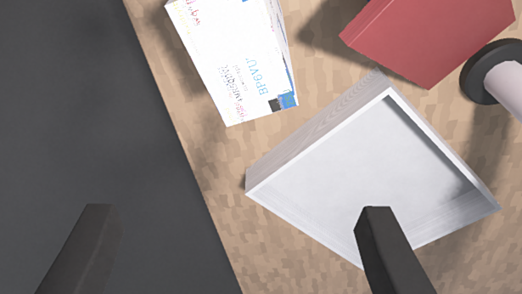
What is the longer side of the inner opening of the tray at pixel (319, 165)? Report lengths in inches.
approximately 12.2 inches
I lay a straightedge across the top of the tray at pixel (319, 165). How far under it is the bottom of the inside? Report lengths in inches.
approximately 2.0 inches
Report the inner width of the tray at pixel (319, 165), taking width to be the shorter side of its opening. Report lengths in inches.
approximately 9.9 inches
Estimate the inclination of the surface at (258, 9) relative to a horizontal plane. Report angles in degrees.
approximately 0°
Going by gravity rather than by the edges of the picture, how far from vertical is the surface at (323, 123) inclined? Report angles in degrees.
approximately 0°
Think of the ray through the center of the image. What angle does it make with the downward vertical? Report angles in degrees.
approximately 39°
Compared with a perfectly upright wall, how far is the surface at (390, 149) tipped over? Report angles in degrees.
approximately 90°
